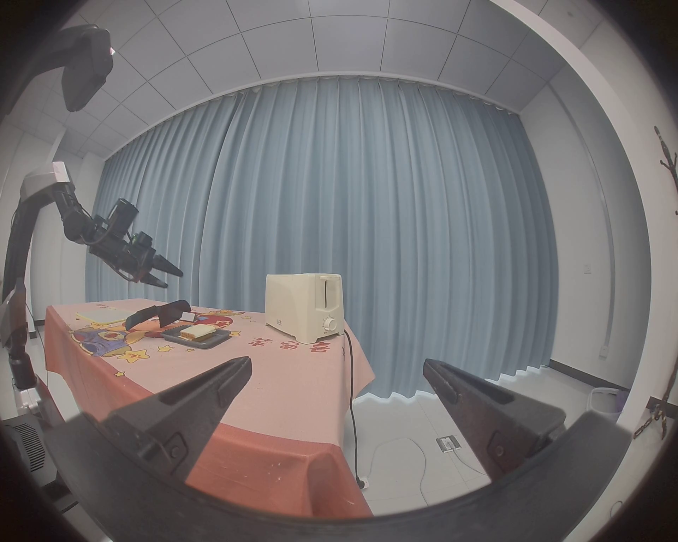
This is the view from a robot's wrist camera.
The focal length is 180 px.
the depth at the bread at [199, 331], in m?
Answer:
Around 0.355m.
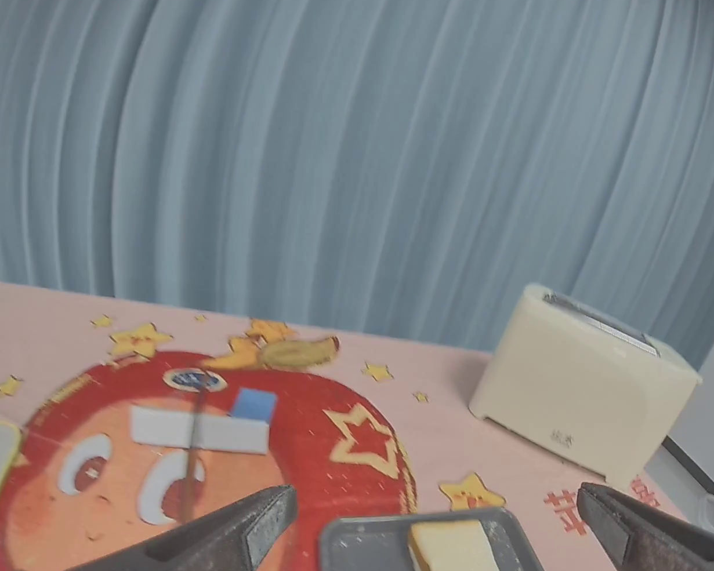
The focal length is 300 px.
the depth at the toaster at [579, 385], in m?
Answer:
Around 0.244m.
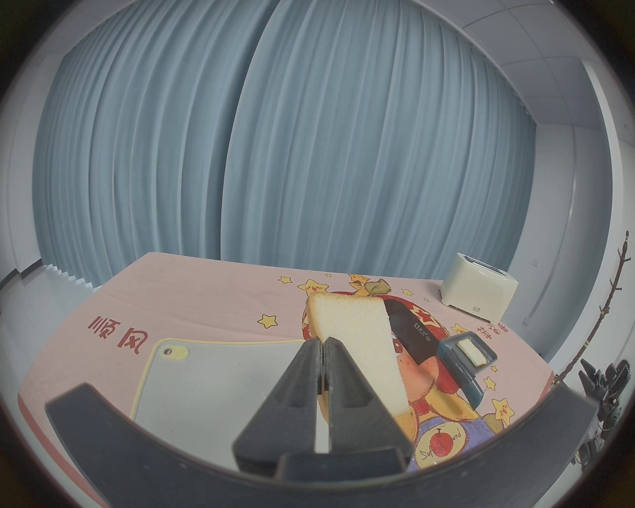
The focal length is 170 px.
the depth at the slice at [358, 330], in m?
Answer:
Around 0.094m.
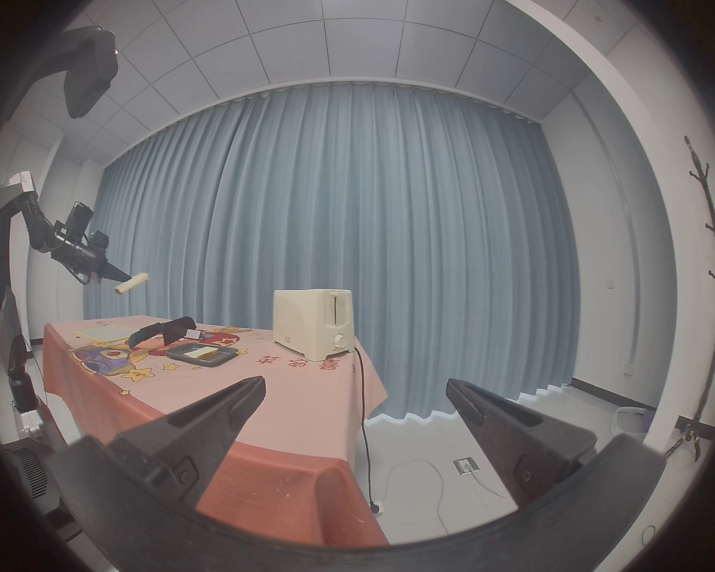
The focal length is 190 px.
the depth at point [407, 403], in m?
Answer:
Around 1.209m.
